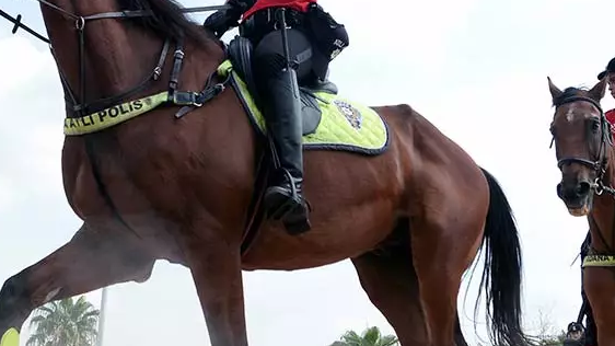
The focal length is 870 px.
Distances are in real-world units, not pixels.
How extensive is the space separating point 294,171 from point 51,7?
156 cm

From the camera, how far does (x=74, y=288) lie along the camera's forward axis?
4.99 metres

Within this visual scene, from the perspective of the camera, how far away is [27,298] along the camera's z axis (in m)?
4.70

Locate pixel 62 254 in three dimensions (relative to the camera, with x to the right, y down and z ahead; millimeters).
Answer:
(-1334, 441, 4834)

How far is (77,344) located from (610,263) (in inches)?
2248

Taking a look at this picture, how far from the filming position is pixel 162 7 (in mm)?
4853

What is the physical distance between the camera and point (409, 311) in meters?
6.38

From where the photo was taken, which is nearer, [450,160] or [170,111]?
[170,111]

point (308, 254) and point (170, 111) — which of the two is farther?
point (308, 254)

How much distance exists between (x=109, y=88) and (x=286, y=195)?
1.07 meters

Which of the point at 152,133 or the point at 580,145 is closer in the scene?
the point at 152,133

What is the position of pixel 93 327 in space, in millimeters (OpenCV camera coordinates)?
(-15243, 10991, 63424)

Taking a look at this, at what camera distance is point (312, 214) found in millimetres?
5107

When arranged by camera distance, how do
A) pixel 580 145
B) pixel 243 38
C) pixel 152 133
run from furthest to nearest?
1. pixel 580 145
2. pixel 243 38
3. pixel 152 133

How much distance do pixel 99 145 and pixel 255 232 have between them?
1.03 metres

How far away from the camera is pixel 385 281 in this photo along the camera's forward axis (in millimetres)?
6464

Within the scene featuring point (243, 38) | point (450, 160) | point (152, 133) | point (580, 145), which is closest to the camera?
point (152, 133)

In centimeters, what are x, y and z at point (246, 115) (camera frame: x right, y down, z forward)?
(-34, -32, 484)

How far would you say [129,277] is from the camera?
5.11 meters

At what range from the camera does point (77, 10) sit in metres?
4.64

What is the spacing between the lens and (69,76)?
460cm

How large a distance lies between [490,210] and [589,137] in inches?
43.6

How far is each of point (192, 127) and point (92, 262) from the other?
999mm
